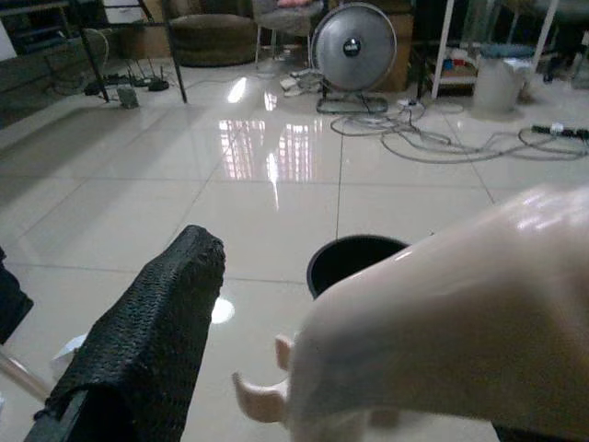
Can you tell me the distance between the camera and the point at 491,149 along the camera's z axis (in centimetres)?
152.4

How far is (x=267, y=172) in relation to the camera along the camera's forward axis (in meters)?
1.471

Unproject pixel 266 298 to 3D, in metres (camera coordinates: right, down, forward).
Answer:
(-0.070, 0.200, 0.938)

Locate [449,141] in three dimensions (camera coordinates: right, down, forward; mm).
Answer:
(672, -338, 1608)

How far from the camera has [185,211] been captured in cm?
128.6

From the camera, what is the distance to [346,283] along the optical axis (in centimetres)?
18.1

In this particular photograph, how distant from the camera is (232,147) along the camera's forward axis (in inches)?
65.87

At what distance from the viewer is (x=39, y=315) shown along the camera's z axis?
0.955 m

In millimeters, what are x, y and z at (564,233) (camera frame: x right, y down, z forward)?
(85, 4, 117)

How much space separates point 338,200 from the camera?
4.201ft

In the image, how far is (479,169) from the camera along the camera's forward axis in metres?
1.399

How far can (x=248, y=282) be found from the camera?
0.989 meters
